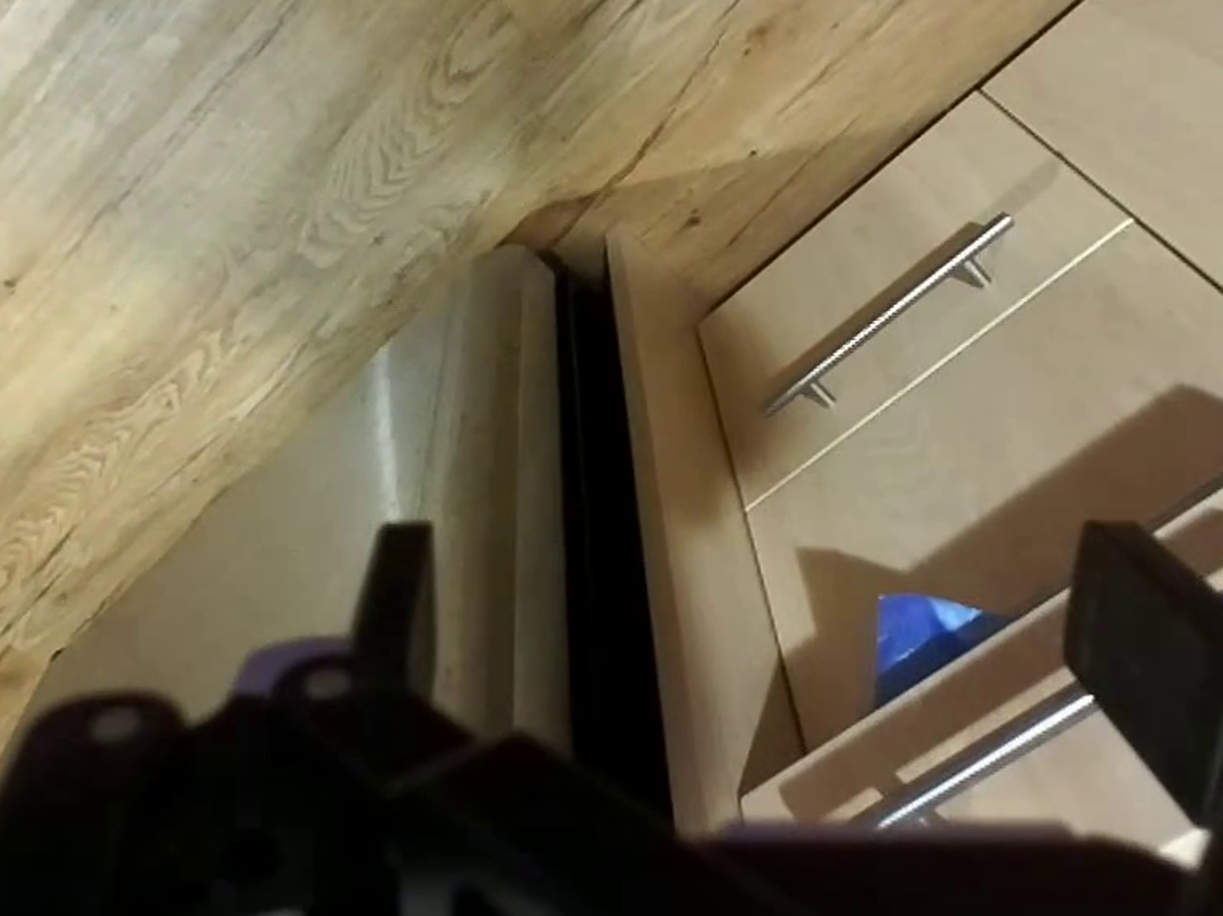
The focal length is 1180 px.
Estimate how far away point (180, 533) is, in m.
1.27
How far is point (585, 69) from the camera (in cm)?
102.7
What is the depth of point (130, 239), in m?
1.10
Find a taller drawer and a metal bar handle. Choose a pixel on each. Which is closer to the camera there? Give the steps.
Taller drawer: pixel (936, 186), depth: about 88.9 cm
Metal bar handle: pixel (957, 267), depth: about 76.2 cm
Compare the depths: 76.2 < 88.9
Closer: metal bar handle
